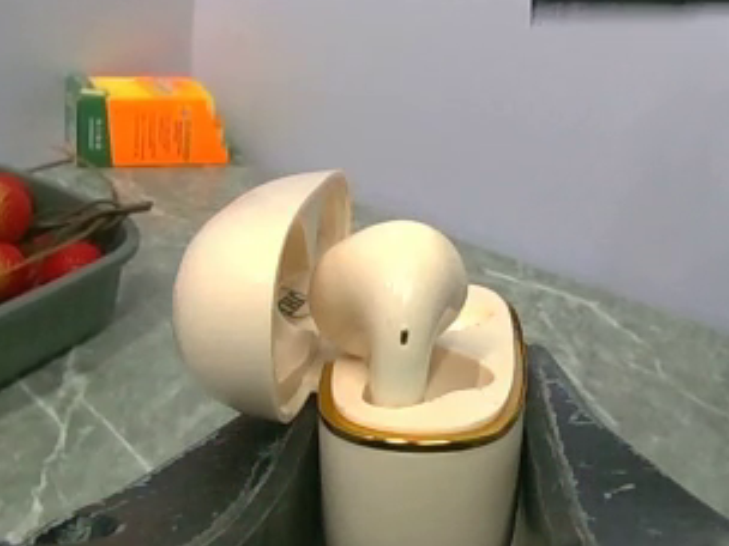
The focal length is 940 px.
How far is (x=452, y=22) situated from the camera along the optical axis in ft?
2.715

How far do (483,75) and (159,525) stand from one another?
784mm

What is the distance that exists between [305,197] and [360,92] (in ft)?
2.658

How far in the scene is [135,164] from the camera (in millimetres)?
912

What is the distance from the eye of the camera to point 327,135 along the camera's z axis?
0.940 meters

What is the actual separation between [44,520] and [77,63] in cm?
54.7

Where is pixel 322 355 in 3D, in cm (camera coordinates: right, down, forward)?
(-0.5, 1.0, 11.2)

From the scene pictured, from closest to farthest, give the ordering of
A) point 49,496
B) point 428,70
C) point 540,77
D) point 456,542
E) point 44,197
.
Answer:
1. point 456,542
2. point 49,496
3. point 44,197
4. point 540,77
5. point 428,70

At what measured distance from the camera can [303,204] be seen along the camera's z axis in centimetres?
10.8

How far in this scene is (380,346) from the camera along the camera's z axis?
0.343 ft

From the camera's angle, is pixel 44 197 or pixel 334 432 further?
pixel 44 197

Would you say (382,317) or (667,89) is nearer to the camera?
(382,317)

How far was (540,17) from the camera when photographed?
77.9 centimetres

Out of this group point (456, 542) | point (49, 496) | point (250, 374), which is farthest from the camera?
point (49, 496)

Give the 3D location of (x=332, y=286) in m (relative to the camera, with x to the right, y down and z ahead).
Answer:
(-0.004, 0.001, 0.111)

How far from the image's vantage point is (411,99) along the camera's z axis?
875 millimetres

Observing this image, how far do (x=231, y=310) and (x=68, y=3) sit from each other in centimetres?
85.5

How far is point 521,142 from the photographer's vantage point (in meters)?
0.827

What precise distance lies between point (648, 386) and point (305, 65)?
474mm

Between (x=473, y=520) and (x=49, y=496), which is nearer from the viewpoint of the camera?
(x=473, y=520)

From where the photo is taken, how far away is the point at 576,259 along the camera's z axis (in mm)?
835

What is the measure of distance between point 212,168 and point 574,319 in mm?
397

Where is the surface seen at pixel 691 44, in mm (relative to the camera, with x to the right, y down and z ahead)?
(260, -183, 719)
